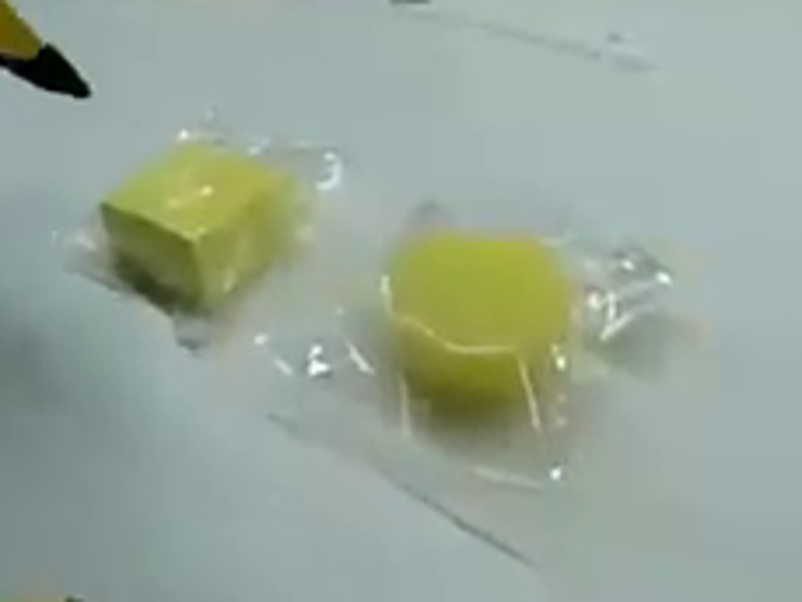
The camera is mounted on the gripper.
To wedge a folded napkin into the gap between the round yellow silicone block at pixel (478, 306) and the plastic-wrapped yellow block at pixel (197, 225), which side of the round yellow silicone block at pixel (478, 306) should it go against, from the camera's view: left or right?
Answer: Left
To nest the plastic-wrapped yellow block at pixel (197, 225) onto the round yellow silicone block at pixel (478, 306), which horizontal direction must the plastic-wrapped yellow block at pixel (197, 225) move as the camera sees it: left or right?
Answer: Right
